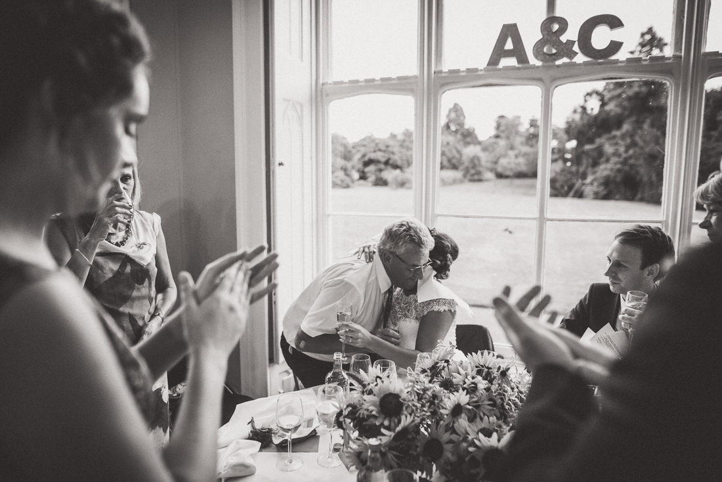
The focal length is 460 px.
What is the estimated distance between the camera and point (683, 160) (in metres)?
3.04

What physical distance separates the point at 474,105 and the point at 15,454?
354 centimetres

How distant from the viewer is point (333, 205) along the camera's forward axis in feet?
12.9

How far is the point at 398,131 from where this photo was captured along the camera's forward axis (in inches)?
147

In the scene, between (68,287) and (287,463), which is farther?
(287,463)

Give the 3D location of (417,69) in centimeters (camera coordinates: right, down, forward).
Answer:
(43, -132, 357)

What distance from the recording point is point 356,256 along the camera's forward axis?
2590mm

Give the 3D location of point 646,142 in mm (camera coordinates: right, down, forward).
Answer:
(2000, -691, 3236)

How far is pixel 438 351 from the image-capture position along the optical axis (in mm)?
1291

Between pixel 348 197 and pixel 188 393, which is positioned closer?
pixel 188 393

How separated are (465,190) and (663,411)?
3.25 metres

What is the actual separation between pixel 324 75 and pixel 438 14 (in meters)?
0.99

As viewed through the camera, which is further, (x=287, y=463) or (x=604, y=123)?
(x=604, y=123)

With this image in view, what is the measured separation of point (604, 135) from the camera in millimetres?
3371

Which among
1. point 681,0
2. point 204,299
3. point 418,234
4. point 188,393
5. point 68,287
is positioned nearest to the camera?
point 68,287

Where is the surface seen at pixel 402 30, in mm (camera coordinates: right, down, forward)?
(324, -1637, 3600)

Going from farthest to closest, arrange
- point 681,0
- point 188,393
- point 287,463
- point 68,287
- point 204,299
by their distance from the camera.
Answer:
point 681,0 → point 287,463 → point 204,299 → point 188,393 → point 68,287

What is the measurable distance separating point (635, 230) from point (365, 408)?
5.34ft

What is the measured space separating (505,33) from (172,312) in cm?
299

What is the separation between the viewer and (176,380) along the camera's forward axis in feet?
9.06

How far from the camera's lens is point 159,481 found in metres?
0.48

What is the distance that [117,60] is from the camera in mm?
525

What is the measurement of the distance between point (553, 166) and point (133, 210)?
9.33 feet
